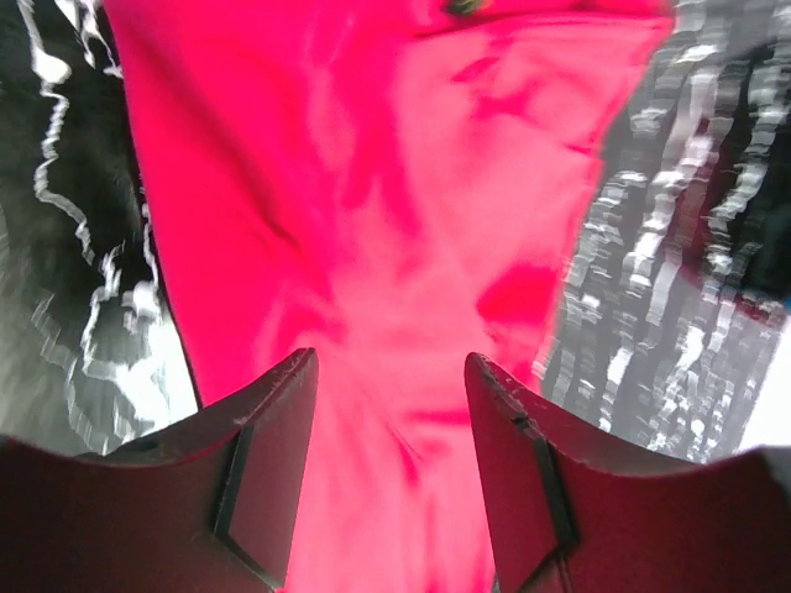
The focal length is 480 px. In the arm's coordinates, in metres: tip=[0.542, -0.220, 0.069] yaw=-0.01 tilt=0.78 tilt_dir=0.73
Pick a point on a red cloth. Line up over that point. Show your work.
Red cloth: pixel (372, 169)
Going straight down, the gripper lands at: (310, 307)
Error right in the picture ≈ 0.027 m
Error up in the picture ≈ 0.051 m
Picture right, in the arm's axes = (cos(yaw), sin(yaw)) = (cos(-0.01), sin(-0.01)) = (1.000, -0.010)
Picture up, in the arm's axes = (-sin(yaw), cos(yaw)) = (0.010, 1.000)
Move = error right × picture right + error up × picture up = 0.027 × (1.000, -0.010) + 0.051 × (0.010, 1.000) = (0.028, 0.051) m
Goal = tip + move = (0.542, -0.220) + (0.028, 0.051) = (0.570, -0.169) m
Distance to move = √(0.028² + 0.051²) = 0.058 m
Lined up already (within 0.02 m)? 0.058 ≥ 0.02, so no
